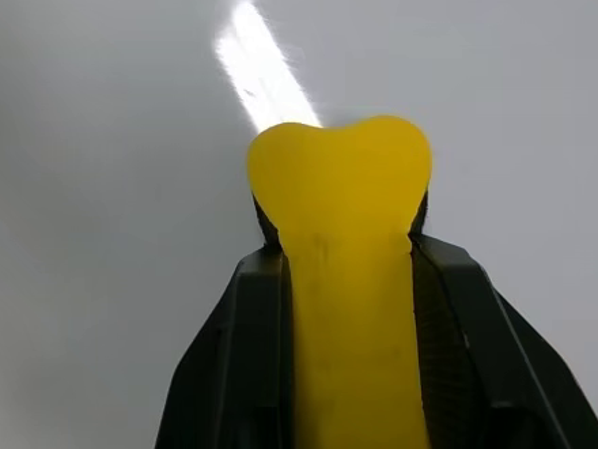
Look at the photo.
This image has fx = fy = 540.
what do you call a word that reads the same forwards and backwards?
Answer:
it's called a palindrome.
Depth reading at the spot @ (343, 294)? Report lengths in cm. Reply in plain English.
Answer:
The depth is 8.7cm.
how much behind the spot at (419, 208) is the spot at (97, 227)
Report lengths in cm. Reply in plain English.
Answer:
I'd say 2.4cm.
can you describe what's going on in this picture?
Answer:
a long yellow object with a wide, two-lobed end sits between two dark gripper fingers. behind it is a plain pale grey surface with a bright streak of reflected light near the top. nothing else stands out in view.
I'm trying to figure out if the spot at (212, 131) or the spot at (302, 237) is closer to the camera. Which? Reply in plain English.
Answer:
It's the spot at (302, 237).
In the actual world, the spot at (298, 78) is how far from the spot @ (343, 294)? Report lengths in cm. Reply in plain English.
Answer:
About 6.2cm apart.
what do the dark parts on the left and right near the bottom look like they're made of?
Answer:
they look like they're made of black plastic or rubber, though it's hard to be certain.
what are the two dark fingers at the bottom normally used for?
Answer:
they're normally used for grabbing and holding things.
